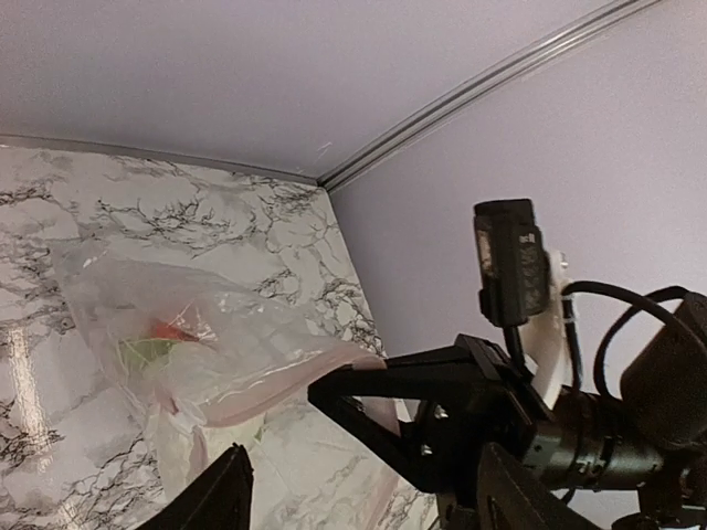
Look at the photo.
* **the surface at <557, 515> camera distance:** 55 millimetres
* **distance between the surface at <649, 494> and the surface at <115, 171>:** 592 millimetres
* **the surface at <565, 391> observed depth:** 159 millimetres
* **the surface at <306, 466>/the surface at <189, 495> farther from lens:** the surface at <306, 466>
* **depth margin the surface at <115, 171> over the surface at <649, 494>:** 245 millimetres
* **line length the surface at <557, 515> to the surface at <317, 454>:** 473 millimetres
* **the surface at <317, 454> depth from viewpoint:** 471 millimetres
